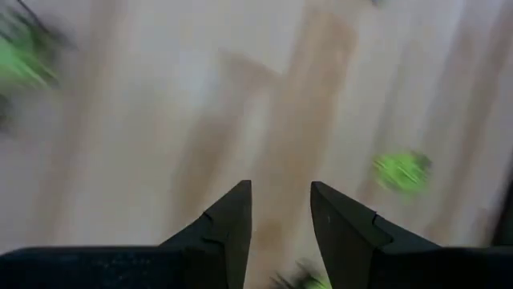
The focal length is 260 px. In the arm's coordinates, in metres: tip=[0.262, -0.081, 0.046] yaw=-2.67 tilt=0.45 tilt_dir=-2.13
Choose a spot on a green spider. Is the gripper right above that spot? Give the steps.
Green spider: at (401, 170)
Going straight down, the gripper lands at: (242, 168)
Offset right in the picture ≈ 0.129 m
Offset up in the picture ≈ -0.011 m
Picture right, in the arm's axes = (cos(yaw), sin(yaw)) = (cos(-2.67), sin(-2.67)) = (-0.891, -0.454)
Picture up, in the arm's axes = (-sin(yaw), cos(yaw)) = (0.454, -0.891)
Move = offset right * picture right + offset up * picture up = 0.129 * (-0.891, -0.454) + (-0.011) * (0.454, -0.891) = (-0.120, -0.049) m
New position = tip + move = (0.262, -0.081) + (-0.120, -0.049) = (0.142, -0.130) m
Length of the move = sqrt((-0.120)^2 + (-0.049)^2) = 0.130 m
Lined up (within 0.02 m)? 0.130 >= 0.02, so no
